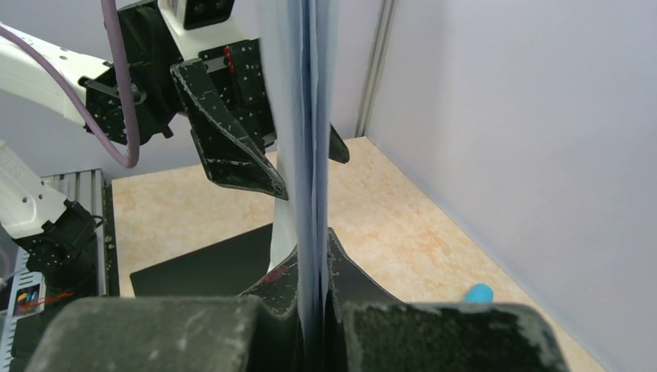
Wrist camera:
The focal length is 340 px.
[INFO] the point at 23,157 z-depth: 69cm.
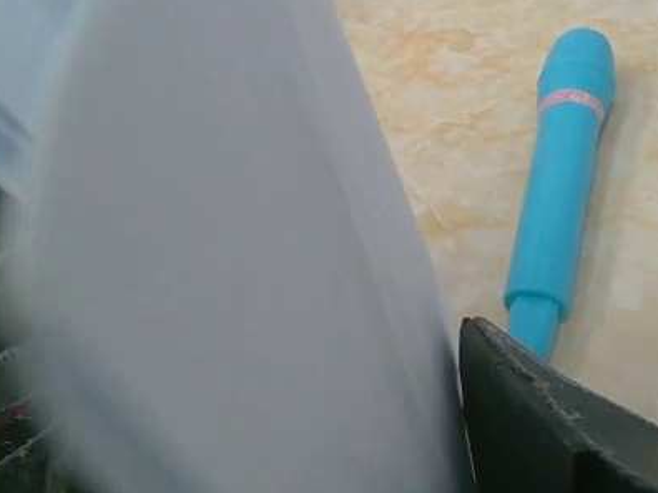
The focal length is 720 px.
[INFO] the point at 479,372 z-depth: 13cm.
